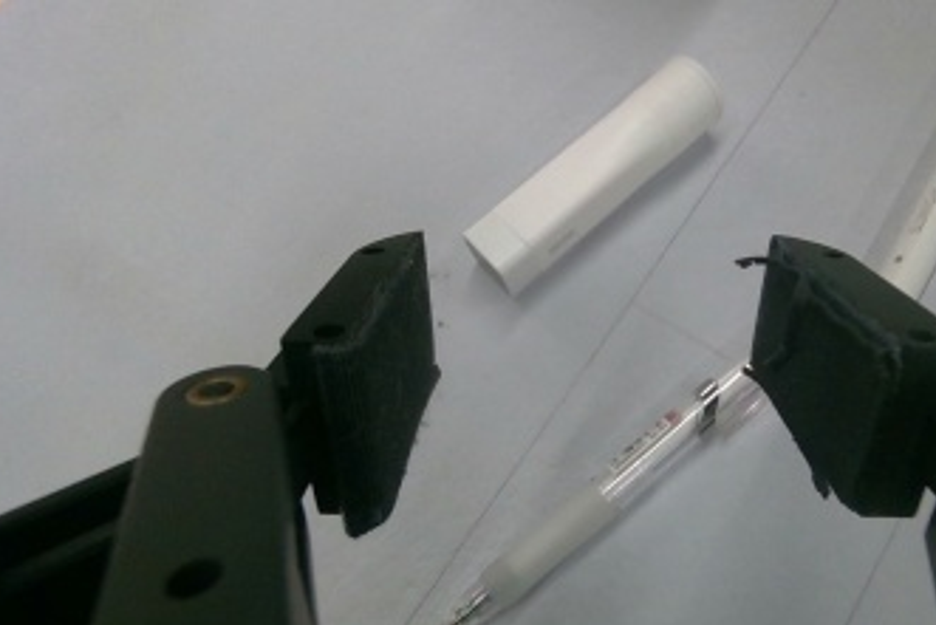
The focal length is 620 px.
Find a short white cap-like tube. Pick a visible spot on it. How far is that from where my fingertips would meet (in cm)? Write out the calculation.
Where the fingertips would meet: pixel (581, 312), depth ≈ 10.8 cm
Short white cap-like tube: pixel (598, 176), depth ≈ 18.0 cm
Ahead = object depth − fingertip depth = 18.0 − 10.8 = 7.2 cm
Right of the fingertips ≈ 0.8 cm
Down from the fingertips ≈ -4.3 cm
Total distance = √(ahead² + right² + down²) = √(7.2² + 0.8² + (-4.3)²) = 8.4 cm
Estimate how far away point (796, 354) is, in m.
0.101
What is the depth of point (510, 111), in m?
0.213
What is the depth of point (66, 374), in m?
0.196
